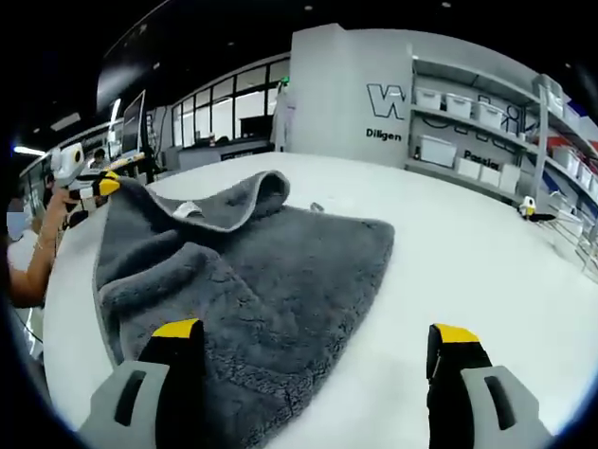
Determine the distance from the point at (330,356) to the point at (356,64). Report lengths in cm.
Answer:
Around 296.3 centimeters, point to point.
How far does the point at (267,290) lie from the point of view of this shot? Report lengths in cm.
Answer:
Depth: 17.1 centimeters.
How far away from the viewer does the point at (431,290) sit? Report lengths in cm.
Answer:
Approximately 17.4 centimeters.
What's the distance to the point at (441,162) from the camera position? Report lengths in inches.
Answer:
Approximately 64.8 inches.
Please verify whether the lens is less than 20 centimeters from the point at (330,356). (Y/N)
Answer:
Y
